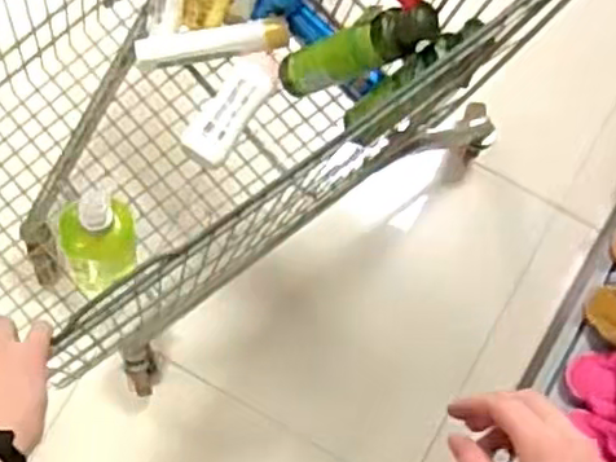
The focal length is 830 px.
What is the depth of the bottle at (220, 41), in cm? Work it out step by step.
Endpoints: (134, 54), (288, 32)
Actual size ≈ 20.4 cm
Apparent size = √((288 - 134)² + (54 - 32)²) = 156 px
Distance from the camera = focal length · actual size / apparent size = 830 · 20.4 / 156 = 108.5 cm
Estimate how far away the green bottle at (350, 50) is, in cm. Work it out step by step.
Endpoints: (281, 87), (436, 12)
Actual size ≈ 20.7 cm
Apparent size = √((436 - 281)² + (87 - 12)²) = 172 px
Distance from the camera = focal length · actual size / apparent size = 830 · 20.7 / 172 = 99.9 cm
